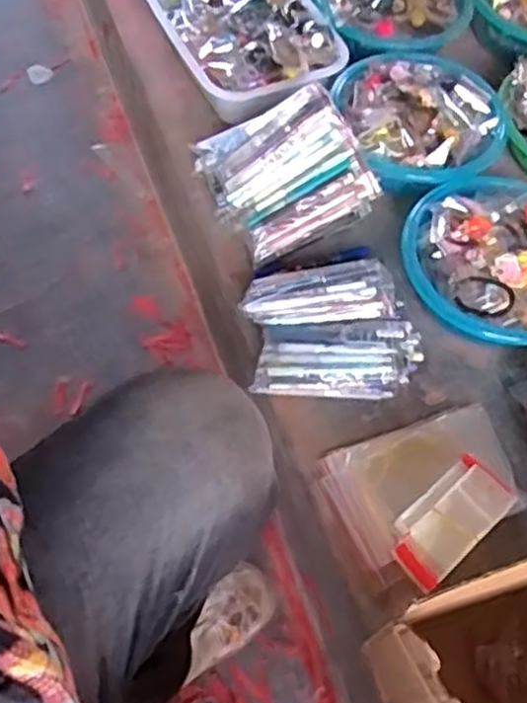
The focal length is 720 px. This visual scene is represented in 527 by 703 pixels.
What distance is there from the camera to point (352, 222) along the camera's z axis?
0.879 meters

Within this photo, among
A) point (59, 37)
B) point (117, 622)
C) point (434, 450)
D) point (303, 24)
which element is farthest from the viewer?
point (59, 37)

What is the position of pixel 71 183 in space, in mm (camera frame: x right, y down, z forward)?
(-311, -273, 1174)

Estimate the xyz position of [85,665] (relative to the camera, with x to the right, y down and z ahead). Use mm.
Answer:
(-108, 190, 440)

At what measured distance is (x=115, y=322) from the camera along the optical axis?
102.7cm

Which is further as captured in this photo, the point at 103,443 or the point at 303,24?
the point at 303,24

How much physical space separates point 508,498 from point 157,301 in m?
0.567

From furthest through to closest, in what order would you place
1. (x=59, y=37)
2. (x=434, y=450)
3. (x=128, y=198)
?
(x=59, y=37) > (x=128, y=198) > (x=434, y=450)

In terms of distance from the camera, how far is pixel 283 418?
0.768 meters

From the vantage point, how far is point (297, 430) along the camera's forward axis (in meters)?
0.764

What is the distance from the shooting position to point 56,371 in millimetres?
982

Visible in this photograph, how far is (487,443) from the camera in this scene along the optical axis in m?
0.759

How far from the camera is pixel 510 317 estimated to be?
2.524 ft

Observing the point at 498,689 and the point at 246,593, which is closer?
the point at 498,689

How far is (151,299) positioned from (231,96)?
30.8cm

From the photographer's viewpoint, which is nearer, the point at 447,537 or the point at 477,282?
the point at 447,537

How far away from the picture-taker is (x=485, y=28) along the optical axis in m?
1.017

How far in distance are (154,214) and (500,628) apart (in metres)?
0.749

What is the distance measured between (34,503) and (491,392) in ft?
1.709

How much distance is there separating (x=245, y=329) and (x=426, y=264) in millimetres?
218

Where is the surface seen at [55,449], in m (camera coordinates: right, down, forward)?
(-0.134, 0.063, 0.468)

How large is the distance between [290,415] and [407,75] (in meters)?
0.453

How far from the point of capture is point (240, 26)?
0.957m
